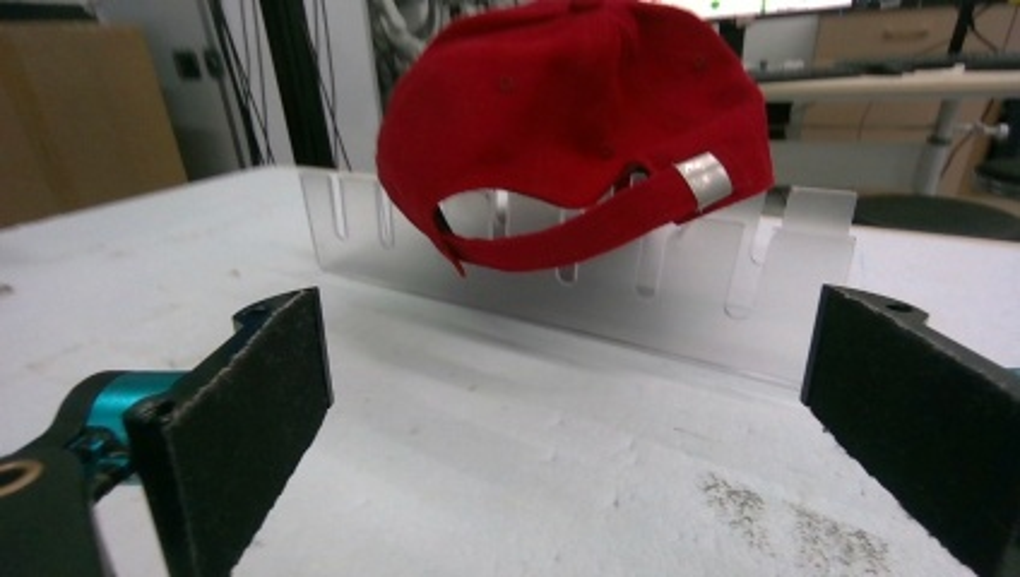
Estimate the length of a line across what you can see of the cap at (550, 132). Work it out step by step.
Real span ≈ 18.4 cm
Endpoints: (377, 171), (755, 88)
Apparent span = sqrt((755 - 377)^2 + (171 - 88)^2) = 387 px
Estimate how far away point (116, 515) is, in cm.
17.2
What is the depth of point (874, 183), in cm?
168.0
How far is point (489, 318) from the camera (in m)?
0.279
